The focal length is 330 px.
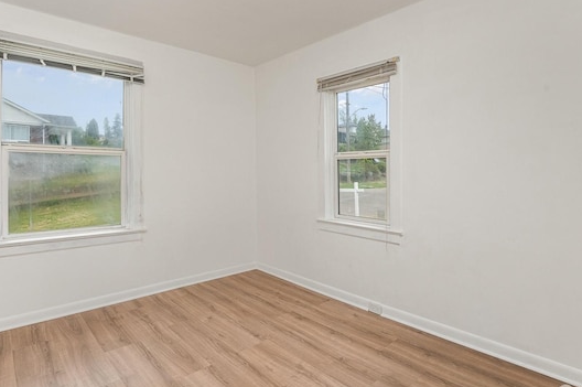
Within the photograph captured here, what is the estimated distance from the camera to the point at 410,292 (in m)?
2.68

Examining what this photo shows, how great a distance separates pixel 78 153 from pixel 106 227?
745 mm

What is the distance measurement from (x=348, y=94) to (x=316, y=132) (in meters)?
0.50

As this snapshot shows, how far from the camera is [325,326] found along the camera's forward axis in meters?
2.66

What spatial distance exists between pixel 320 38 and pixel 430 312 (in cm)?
265

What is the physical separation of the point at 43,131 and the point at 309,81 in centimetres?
250

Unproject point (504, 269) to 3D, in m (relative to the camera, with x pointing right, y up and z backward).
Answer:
(1.41, -0.50, -2.20)

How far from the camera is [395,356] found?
224cm

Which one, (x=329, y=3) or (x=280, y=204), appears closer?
(x=329, y=3)

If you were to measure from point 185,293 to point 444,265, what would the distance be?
96.1 inches

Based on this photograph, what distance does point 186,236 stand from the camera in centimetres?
360

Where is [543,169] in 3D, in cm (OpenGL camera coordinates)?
(154, 15, -200)

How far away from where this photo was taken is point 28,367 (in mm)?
2104

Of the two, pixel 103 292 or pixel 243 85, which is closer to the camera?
pixel 103 292

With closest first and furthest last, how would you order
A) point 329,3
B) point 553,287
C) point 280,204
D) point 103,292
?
1. point 553,287
2. point 329,3
3. point 103,292
4. point 280,204

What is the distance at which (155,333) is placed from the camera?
2.56 meters

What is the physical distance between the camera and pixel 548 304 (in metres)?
2.04

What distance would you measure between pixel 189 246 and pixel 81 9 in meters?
2.41

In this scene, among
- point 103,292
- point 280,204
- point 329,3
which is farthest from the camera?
point 280,204

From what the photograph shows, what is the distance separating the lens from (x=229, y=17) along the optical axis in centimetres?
270

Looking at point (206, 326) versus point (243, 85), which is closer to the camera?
point (206, 326)

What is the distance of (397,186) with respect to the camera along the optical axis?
2.72m

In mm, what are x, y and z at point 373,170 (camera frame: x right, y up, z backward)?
(759, 220, -3015)
